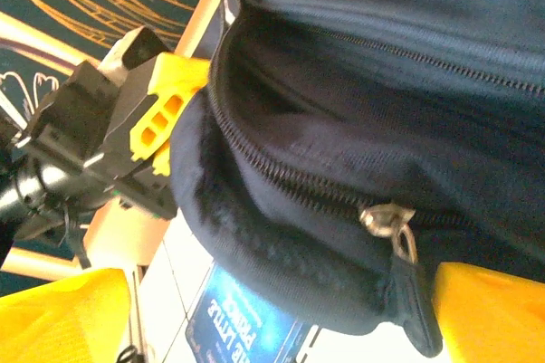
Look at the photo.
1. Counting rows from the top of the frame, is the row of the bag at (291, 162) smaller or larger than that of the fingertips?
The row number is smaller for the bag at (291, 162).
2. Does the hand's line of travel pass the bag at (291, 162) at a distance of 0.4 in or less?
nope
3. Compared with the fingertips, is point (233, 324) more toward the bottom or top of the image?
Point (233, 324) is nearer the bottom of the image than the fingertips.
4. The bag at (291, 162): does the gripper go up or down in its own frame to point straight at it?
The gripper should go up.
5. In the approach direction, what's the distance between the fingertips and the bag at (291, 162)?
Something like 2.8 cm.
